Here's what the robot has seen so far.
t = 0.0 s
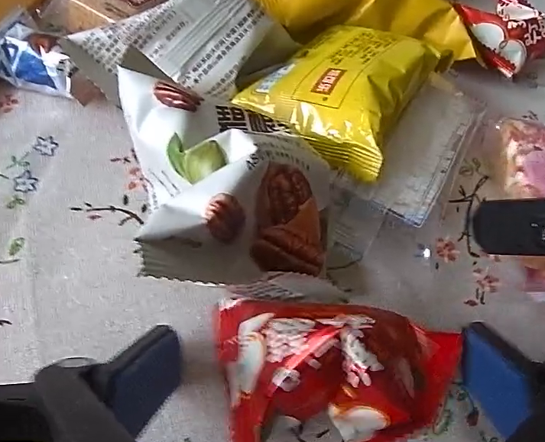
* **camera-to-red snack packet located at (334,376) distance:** 5.1 inches.
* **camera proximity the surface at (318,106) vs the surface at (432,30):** The surface at (318,106).
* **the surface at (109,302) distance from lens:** 6.5 inches.
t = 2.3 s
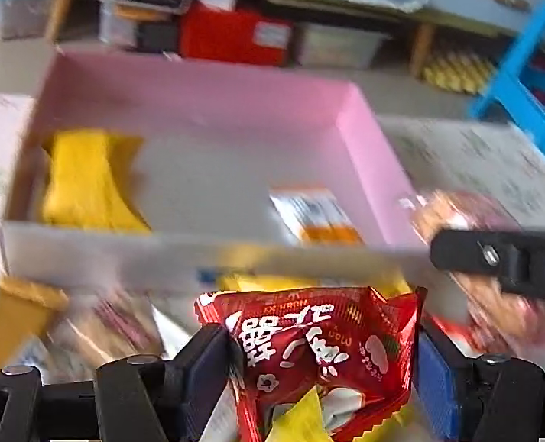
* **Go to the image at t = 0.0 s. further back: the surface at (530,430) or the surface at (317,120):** The surface at (317,120).
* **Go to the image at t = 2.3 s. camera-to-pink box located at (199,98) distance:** 17.4 inches.
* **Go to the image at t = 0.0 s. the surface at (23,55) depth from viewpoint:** 7.9 inches.
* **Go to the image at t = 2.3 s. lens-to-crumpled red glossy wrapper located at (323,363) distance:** 5.2 inches.
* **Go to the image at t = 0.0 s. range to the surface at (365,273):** 7.4 inches.
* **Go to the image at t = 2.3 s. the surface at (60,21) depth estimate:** 41.4 inches.
